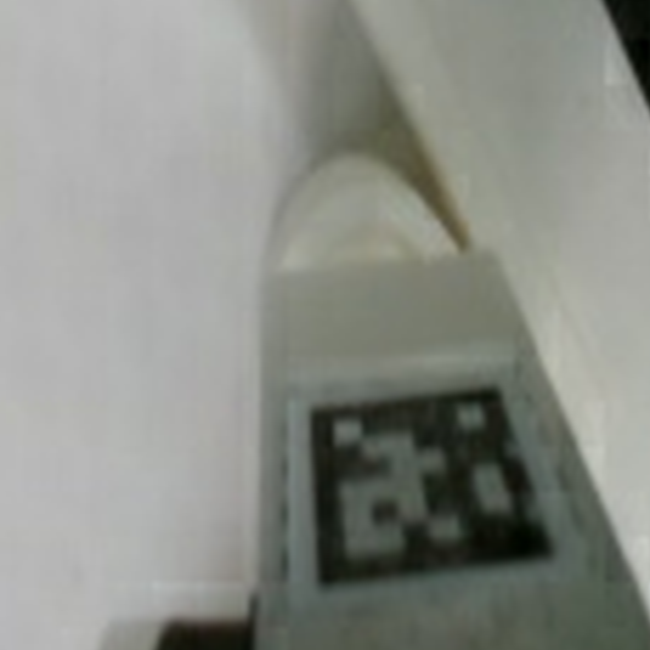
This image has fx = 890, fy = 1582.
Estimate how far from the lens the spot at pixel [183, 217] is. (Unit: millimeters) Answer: approx. 150 millimeters
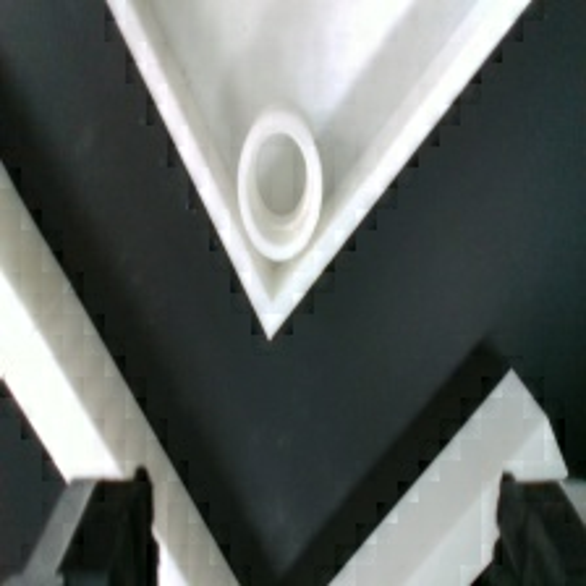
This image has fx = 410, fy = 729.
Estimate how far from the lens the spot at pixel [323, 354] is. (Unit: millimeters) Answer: approx. 197 millimeters
